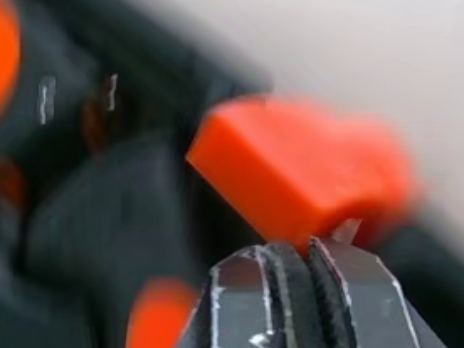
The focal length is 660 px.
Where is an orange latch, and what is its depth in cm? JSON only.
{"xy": [305, 165], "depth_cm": 10.0}
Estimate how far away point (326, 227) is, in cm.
9.6
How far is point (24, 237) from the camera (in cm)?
13.4
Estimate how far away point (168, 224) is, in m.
0.119
